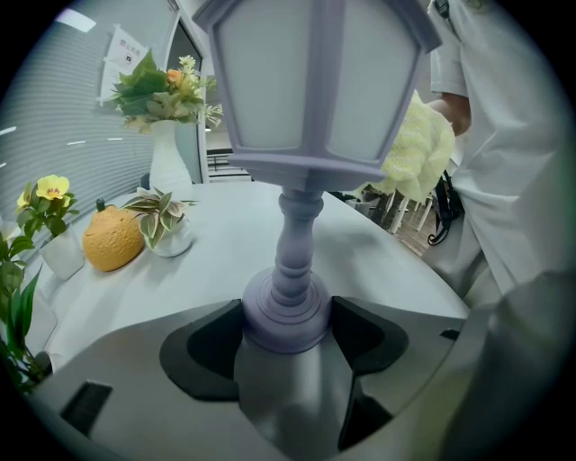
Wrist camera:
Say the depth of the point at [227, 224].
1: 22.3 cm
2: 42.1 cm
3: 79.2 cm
1
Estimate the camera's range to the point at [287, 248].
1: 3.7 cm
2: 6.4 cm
2
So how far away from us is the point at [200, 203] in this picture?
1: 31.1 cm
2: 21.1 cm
1
